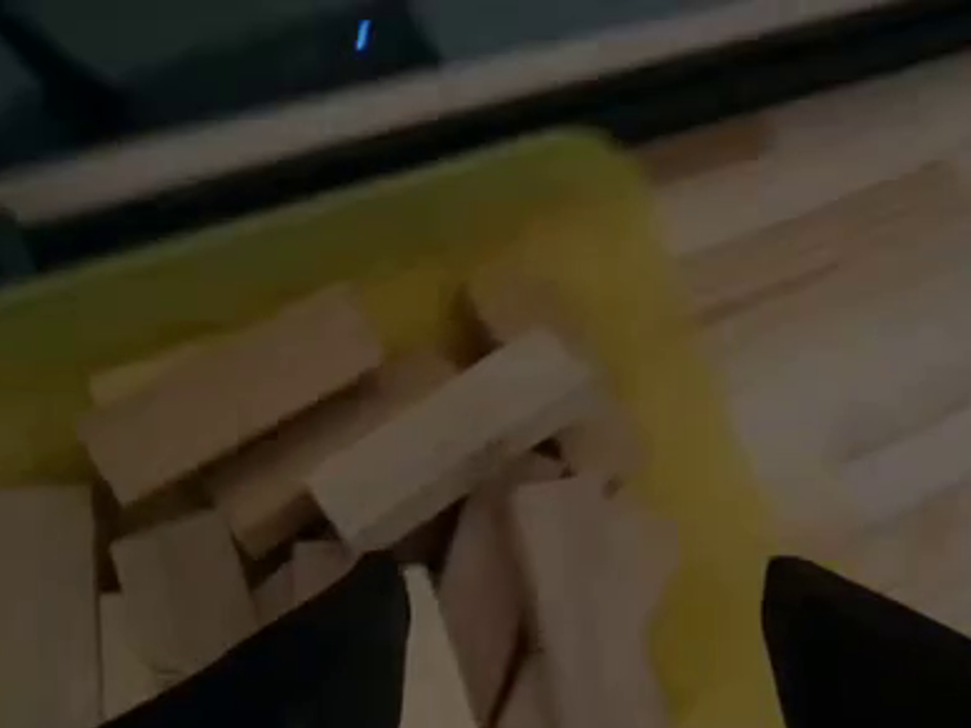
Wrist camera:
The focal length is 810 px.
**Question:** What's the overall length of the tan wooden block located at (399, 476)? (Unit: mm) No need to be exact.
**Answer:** about 81 mm

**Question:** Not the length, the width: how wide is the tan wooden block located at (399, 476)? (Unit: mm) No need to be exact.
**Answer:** about 26 mm

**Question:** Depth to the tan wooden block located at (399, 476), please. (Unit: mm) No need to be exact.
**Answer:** about 213 mm

